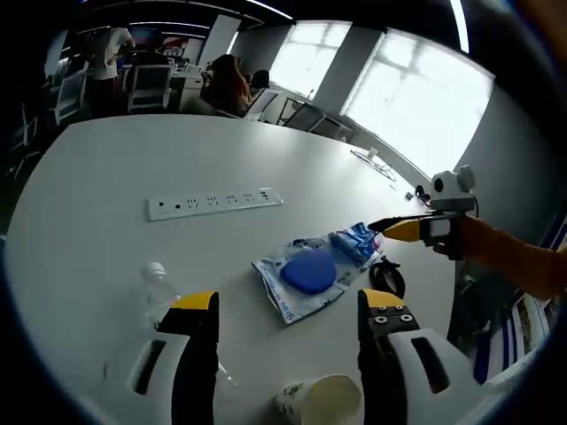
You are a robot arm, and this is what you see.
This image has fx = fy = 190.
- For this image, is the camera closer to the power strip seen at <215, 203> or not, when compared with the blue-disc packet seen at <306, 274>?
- No
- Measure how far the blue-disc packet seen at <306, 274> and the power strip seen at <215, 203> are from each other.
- 217 mm
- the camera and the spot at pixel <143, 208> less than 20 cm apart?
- No
